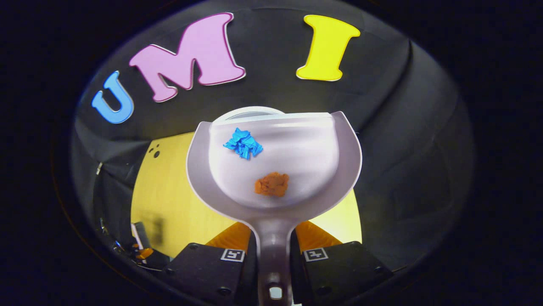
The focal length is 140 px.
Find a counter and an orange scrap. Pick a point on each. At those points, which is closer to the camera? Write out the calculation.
Counter: at (169, 195), depth ≈ 44.4 cm
Orange scrap: at (272, 183), depth ≈ 15.0 cm
Compare the depths: 15.0 < 44.4
Answer: orange scrap
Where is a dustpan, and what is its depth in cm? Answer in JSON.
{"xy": [275, 157], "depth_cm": 16.3}
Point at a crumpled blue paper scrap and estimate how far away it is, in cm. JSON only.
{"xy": [244, 143], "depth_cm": 16.5}
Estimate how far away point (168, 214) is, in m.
0.394
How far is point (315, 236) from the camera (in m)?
0.087
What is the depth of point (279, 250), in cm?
8.1
